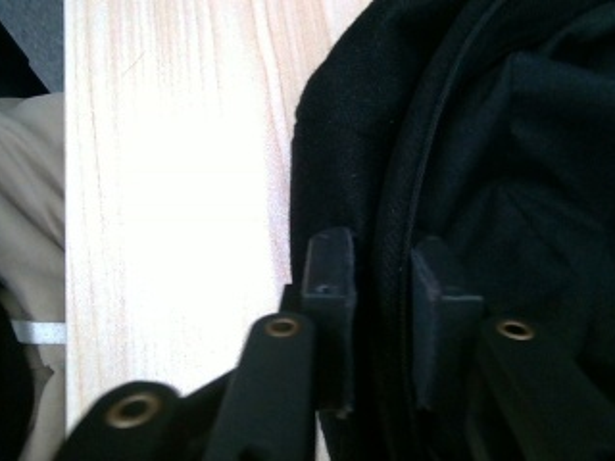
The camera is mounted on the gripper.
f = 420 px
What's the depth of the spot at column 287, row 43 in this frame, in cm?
Around 16.3cm.

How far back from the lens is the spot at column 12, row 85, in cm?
Around 41.3cm.

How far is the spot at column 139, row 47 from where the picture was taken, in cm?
Around 16.8cm.

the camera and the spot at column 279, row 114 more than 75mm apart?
Yes.

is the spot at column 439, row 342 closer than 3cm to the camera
No.

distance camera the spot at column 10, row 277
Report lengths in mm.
Around 239mm.

